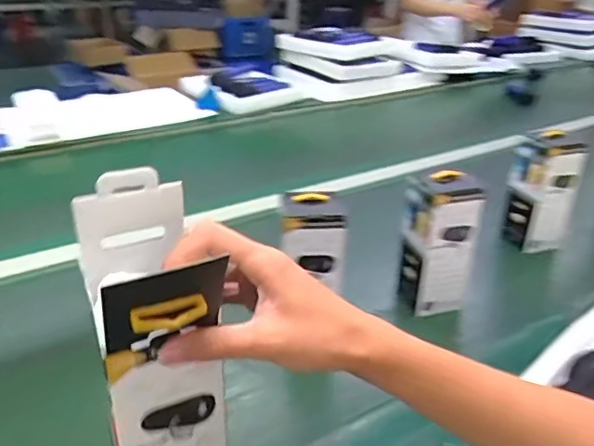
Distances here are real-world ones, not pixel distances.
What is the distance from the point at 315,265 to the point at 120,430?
13.65 inches

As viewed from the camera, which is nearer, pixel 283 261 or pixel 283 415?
pixel 283 261

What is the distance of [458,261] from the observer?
0.748 metres

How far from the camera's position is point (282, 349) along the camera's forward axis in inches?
13.20

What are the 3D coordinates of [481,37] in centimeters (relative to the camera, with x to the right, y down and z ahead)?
(86.4, -87.0, 244.9)

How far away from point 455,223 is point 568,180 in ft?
1.063

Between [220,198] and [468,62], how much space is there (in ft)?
3.682

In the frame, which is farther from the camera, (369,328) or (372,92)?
(372,92)

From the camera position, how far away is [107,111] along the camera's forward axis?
1569 millimetres

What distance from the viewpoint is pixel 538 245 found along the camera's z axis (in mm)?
961

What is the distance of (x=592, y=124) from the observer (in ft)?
5.506

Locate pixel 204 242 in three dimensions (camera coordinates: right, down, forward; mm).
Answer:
(-60, 13, 338)

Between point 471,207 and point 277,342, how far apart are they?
0.453m

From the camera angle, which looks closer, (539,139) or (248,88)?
(539,139)

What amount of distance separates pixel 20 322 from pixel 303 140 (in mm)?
1221

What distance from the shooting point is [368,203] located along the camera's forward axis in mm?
1157

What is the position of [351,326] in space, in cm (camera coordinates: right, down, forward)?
(3.6, 6.9, 35.5)

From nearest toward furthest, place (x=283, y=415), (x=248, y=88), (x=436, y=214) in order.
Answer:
(x=283, y=415), (x=436, y=214), (x=248, y=88)

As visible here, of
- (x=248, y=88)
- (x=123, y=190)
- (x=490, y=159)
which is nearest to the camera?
(x=123, y=190)

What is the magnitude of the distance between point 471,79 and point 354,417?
1.751 m

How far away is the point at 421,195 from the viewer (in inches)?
28.50

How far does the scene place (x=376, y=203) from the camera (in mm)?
1157

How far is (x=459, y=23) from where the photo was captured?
2.319m
